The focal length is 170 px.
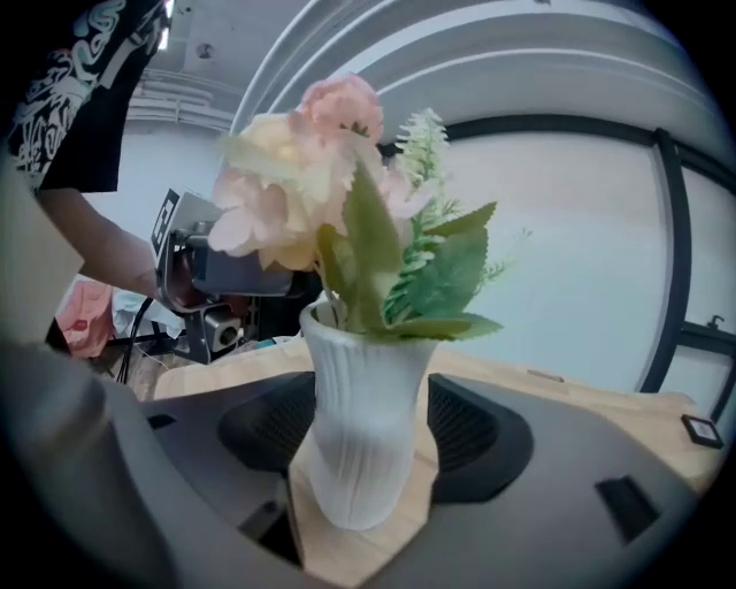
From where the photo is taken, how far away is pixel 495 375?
370 millimetres

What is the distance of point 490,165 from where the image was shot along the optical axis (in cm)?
65.8

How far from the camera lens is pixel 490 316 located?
765 mm

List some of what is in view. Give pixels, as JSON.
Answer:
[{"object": "blooms", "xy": [327, 194]}, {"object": "vase", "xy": [366, 443]}]

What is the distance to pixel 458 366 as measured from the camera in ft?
1.408

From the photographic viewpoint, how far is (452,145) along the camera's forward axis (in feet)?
2.478

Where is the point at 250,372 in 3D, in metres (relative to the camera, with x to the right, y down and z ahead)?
(-0.304, 0.210, 0.370)

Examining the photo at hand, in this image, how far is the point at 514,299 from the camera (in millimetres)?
684

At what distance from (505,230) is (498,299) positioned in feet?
1.101

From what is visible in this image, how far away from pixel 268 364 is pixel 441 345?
1.782 feet

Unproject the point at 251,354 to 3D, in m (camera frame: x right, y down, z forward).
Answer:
(-0.352, 0.194, 0.445)

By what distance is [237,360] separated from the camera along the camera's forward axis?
0.410 m

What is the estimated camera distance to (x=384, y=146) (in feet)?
3.177
